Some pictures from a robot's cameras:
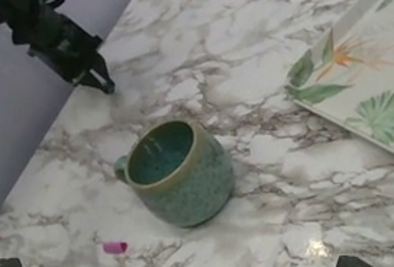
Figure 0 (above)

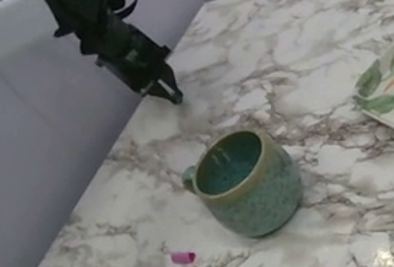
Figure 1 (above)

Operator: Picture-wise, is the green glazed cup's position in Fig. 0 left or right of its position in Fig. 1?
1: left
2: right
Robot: 1
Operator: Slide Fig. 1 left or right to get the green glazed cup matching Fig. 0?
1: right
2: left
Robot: 2
